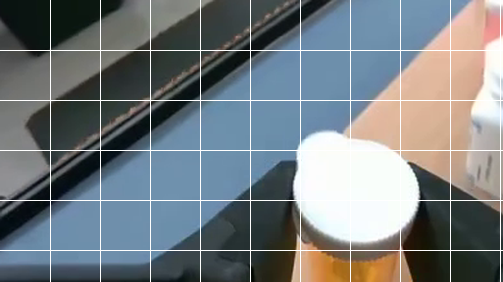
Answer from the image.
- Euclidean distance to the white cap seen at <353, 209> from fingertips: 27 mm
